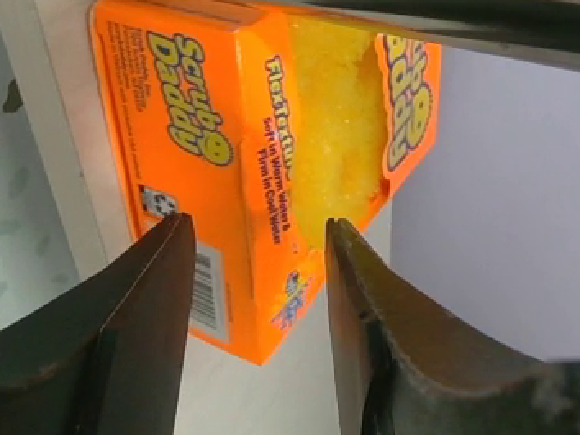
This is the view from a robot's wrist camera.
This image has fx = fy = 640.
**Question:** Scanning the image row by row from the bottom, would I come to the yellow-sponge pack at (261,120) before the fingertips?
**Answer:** no

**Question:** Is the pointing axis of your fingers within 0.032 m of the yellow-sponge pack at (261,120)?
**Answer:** yes

